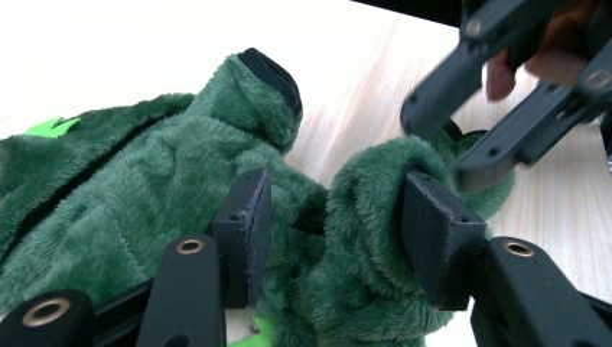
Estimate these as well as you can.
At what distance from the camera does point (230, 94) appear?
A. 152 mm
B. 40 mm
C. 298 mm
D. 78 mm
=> A.
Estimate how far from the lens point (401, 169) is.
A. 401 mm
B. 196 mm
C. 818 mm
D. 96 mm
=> D.
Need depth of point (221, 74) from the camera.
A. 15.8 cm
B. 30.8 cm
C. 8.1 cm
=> A.
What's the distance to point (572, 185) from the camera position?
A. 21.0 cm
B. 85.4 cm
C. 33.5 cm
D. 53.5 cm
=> A.
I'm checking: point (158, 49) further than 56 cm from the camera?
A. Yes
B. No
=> B.
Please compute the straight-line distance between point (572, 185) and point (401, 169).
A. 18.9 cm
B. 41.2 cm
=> A.
